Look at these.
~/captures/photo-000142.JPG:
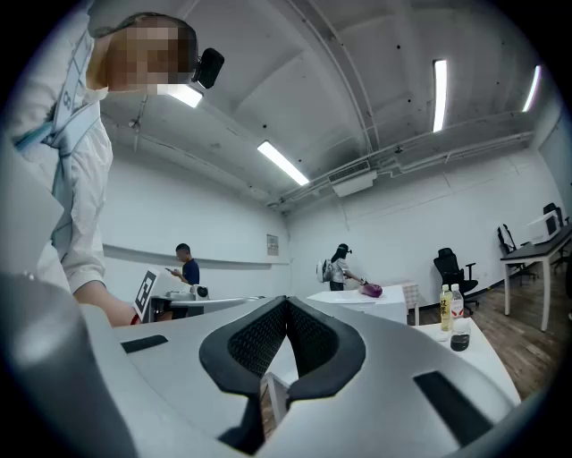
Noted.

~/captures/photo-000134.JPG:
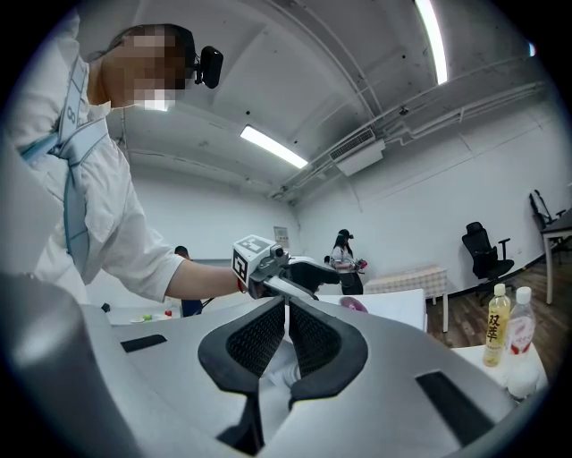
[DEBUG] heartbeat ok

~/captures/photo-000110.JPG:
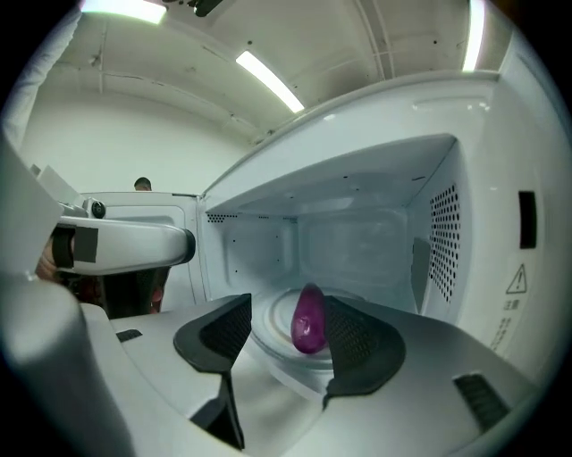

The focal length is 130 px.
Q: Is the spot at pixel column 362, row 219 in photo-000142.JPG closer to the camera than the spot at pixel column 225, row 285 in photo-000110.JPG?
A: No.
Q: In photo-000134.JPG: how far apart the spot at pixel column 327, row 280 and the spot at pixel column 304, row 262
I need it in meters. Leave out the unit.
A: 0.06
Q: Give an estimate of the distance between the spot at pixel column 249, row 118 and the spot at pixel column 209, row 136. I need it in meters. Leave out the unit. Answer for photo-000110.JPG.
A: 0.82
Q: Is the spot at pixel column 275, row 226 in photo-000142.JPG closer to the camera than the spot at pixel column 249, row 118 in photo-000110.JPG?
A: No.
